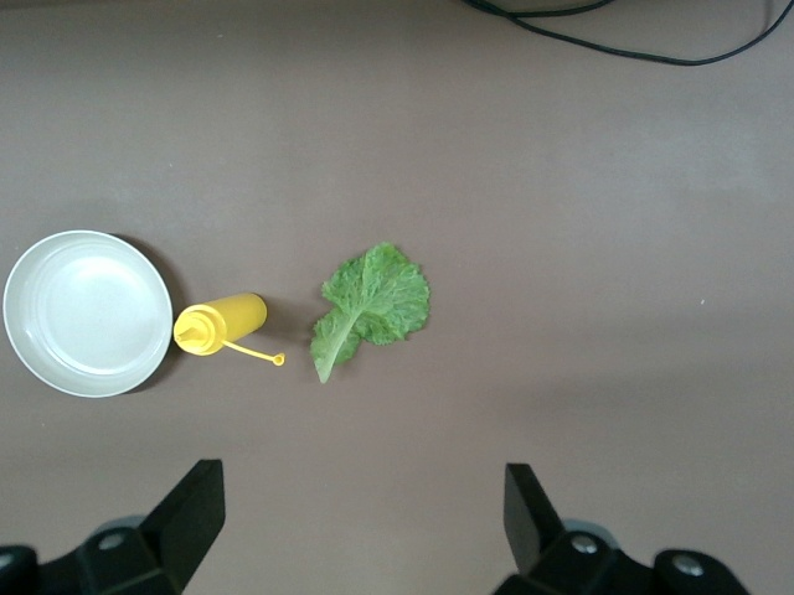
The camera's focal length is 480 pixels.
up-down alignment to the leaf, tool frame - Up 2.3 centimeters.
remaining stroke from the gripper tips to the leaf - 39.9 centimeters.
